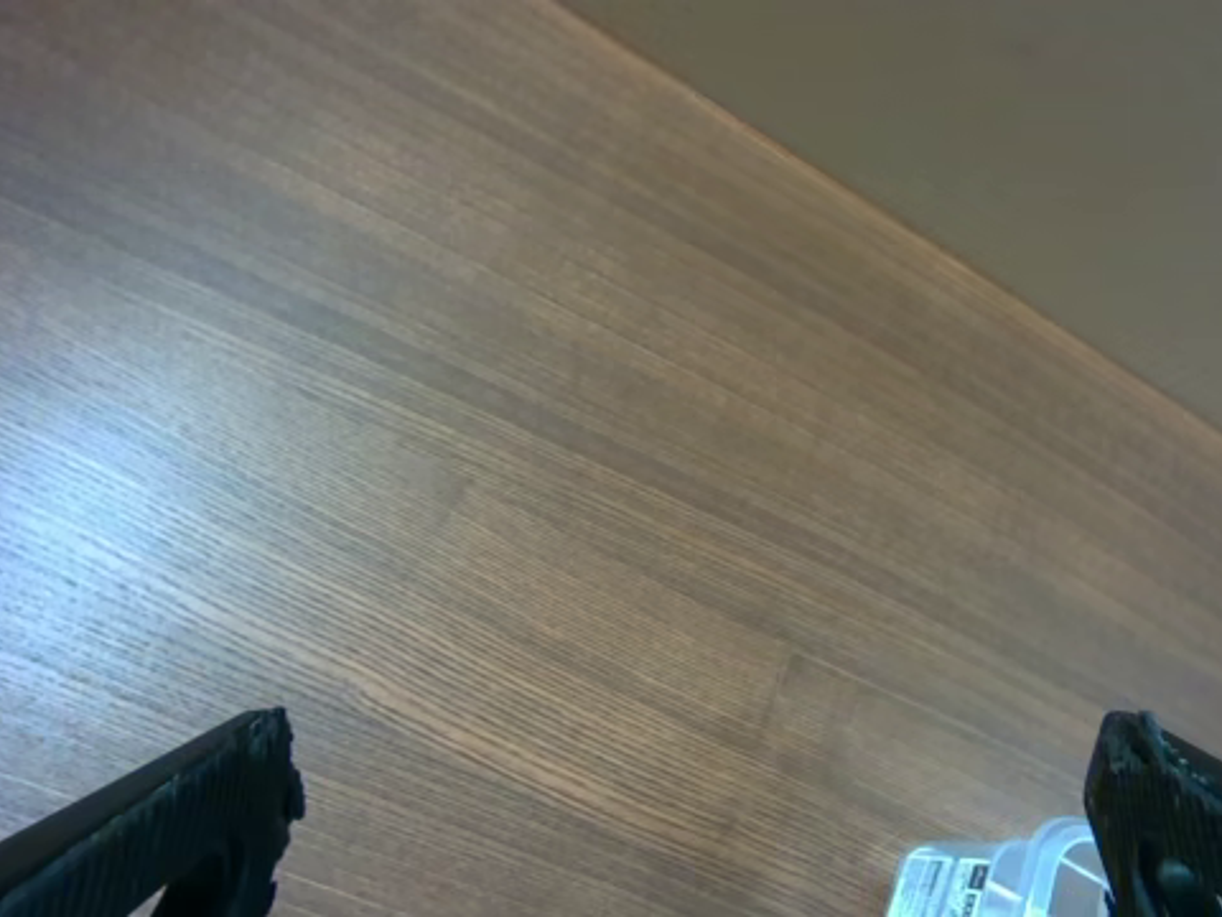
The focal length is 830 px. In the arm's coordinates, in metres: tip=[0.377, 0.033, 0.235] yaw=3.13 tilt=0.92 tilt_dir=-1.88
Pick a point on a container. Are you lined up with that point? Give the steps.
Container: pixel (1032, 877)
Where the gripper would land, going straight down: (453, 796)
Error right in the image ≈ 0.183 m
Error up in the image ≈ -0.025 m
Image right, in the arm's axes = (cos(yaw), sin(yaw)) = (cos(3.13), sin(3.13)) = (-1.000, 0.012)
Image up, in the arm's axes = (-sin(yaw), cos(yaw)) = (-0.012, -1.000)
Move = error right · image right + error up · image up = 0.183 · (-1.000, 0.012) + (-0.025) · (-0.012, -1.000) = (-0.183, 0.027) m
Goal = tip + move = (0.377, 0.033) + (-0.183, 0.027) = (0.194, 0.060) m
Distance to move = √((-0.183)² + 0.027²) = 0.185 m
Lined up (within 0.02 m)? 0.185 ≥ 0.02, so no
